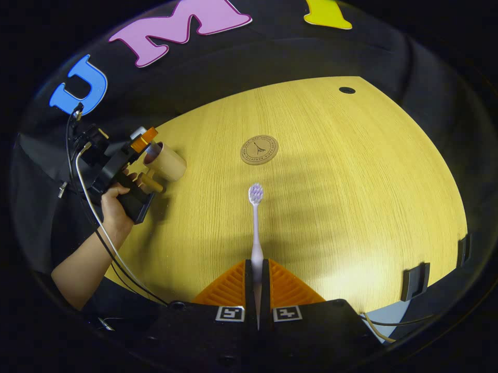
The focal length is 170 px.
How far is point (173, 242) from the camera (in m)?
0.326
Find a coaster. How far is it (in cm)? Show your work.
Pixel: (260, 146)
Endpoints: (240, 150), (277, 150)
Apparent size = 277 − 240 = 37 px
Physical size ≈ 8.5 cm
Distance = focal length × physical size ÷ apparent size = 170 × 8.5 ÷ 37 = 39.1 cm
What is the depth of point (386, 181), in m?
0.233
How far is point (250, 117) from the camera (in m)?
0.434
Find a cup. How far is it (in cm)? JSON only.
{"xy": [167, 163], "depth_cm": 35.2}
